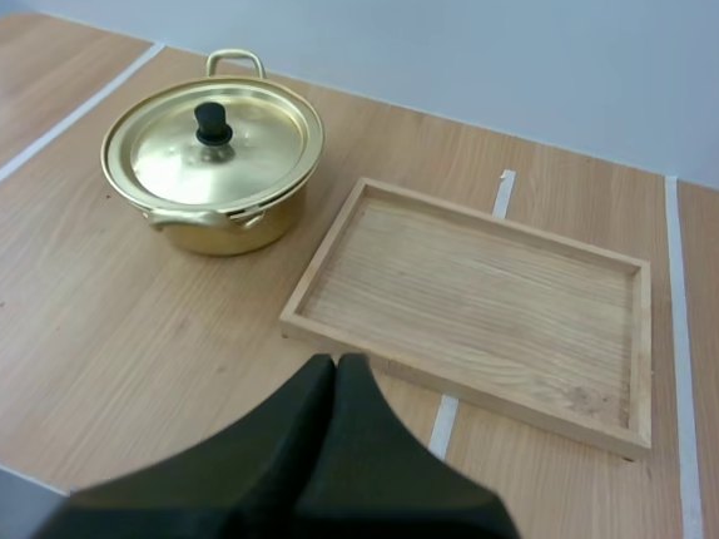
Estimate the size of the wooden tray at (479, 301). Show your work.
Actual span ≈ 26.0 cm
Edges: (319, 247), (651, 364)
Span in pixels = √((651 − 319)² + (364 − 247)²) = 352 px
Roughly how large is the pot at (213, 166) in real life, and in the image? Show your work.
Actual span ≈ 16.5 cm
Edges: (157, 93), (293, 225)
Span in pixels = √((293 − 157)² + (225 − 93)²) = 190 px
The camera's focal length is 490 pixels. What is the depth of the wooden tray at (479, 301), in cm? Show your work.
Depth = focal length × actual span / span in pixels = 490 × 26.0 / 352 = 36.2 cm
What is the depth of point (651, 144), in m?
0.489
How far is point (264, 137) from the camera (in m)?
0.393
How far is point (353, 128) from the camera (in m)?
0.521
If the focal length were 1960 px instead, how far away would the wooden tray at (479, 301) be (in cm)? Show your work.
Depth = focal length × actual span / span in pixels = 1960 × 26.0 / 352 = 144.8 cm
